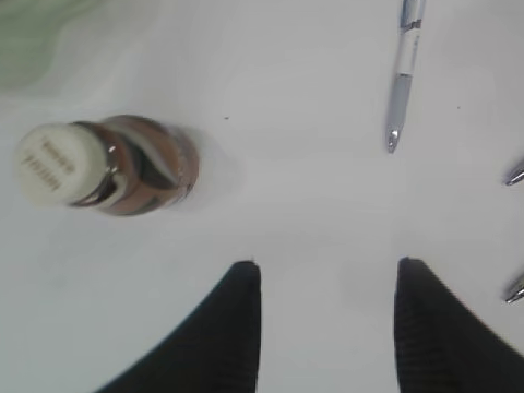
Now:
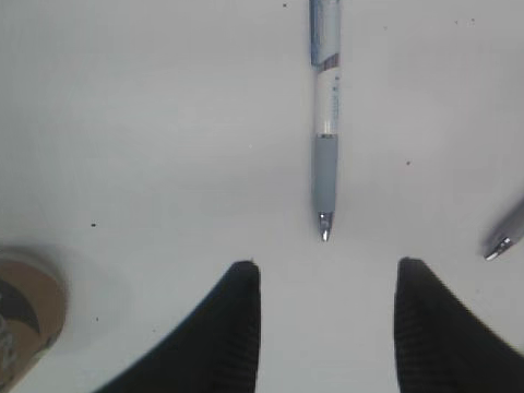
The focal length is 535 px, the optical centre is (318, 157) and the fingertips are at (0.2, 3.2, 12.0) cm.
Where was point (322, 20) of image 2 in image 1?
out of view
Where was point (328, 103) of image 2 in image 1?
[409, 53]
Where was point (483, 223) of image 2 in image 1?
[507, 159]
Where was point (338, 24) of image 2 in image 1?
[424, 0]
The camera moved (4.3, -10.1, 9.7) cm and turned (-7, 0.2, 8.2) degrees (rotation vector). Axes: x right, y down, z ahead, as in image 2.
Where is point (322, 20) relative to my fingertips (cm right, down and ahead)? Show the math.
Same point in image 1: out of view, so can't triangulate
Estimated depth ≈ 26.6 cm
Right of the camera = (x - centre x) * depth / focal length = (322 - 318) * 26.6 / 535 = 0.2 cm
Down from the camera = (y - centre y) * depth / focal length = (20 - 157) * 26.6 / 535 = -6.8 cm
From the fingertips = (right, down, depth) - fingertips = (0.2, -6.8, 26.6) - (0.2, 3.2, 12.0) = (0.0, -10.0, 14.6) cm
Between the fingers? no
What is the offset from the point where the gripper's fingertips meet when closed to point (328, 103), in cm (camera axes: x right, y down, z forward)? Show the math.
Same point in image 1: (409, 53)
Lens distortion: small
With the camera's turn undone = (409, 53) rotated by (7, -0.2, -8.2) degrees = (389, -29)
Parallax in y = -29 - 103 = -132 px
Pixels from centre = -29 - 157 = -186 px
Depth = (focal length * move down - pixels from centre * move ahead) / parallax = (535 * (-10.1) - (-186) * 9.7) / (-132) = (-5403.5 - (-1804.2)) / (-132) = -3599.3 / (-132) = 27.3 cm
Right of the camera = (x - centre x) * depth / focal length = (328 - 318) * 27.3 / 535 = 0.5 cm
Down from the camera = (y - centre y) * depth / focal length = (103 - 157) * 27.3 / 535 = -2.8 cm
From the fingertips = (right, down, depth) - fingertips = (0.5, -2.8, 27.3) - (0.2, 3.2, 12.0) = (0.3, -6.0, 15.3) cm
Between the fingers? no
